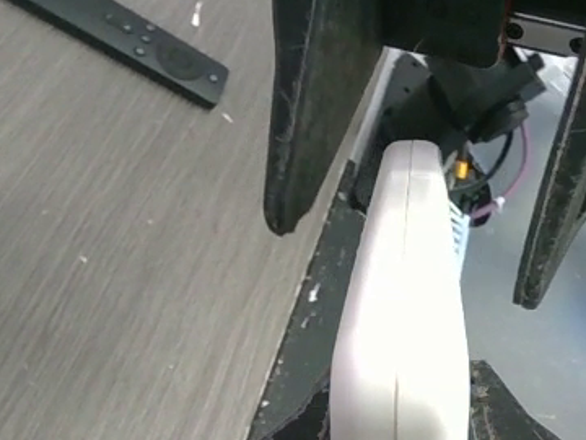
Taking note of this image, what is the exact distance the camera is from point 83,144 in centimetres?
46.2

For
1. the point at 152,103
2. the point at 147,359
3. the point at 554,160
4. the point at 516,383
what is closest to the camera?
the point at 554,160

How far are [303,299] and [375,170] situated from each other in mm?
140

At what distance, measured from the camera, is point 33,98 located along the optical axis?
0.46 m

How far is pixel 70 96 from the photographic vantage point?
18.64 inches

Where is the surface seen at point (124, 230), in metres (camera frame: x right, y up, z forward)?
(-0.098, -0.007, 0.448)

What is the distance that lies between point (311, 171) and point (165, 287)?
0.915 feet

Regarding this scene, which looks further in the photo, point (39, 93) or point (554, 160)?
point (39, 93)

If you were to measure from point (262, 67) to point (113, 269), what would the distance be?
22.1cm

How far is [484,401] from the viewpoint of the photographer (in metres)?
0.10

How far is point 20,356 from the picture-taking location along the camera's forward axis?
1.261 ft

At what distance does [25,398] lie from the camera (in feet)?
1.23

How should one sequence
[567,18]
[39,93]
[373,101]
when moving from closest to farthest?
[567,18], [39,93], [373,101]

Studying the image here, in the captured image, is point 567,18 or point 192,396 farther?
point 192,396

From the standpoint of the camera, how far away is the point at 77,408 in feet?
1.26

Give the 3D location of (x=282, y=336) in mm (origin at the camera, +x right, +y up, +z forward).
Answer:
(-5, -77, 469)

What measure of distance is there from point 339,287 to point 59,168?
0.20m

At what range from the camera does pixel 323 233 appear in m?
0.53

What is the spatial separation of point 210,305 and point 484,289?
0.26 m

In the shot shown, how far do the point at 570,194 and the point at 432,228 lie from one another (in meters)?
0.05

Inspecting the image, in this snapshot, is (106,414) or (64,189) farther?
(64,189)

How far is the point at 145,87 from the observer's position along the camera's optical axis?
19.93 inches

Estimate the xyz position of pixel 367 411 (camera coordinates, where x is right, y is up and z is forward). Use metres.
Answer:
(0.008, -0.021, 0.078)
